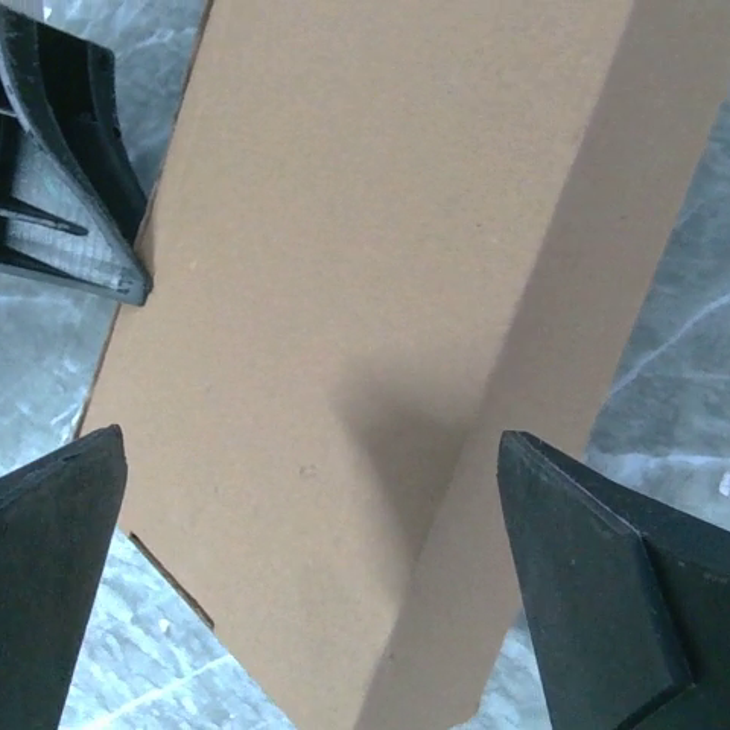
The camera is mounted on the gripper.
The TCP must translate sideways to align with the box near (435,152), by 0.033 m to the right.
The image puts the box at a depth of 0.185 m.
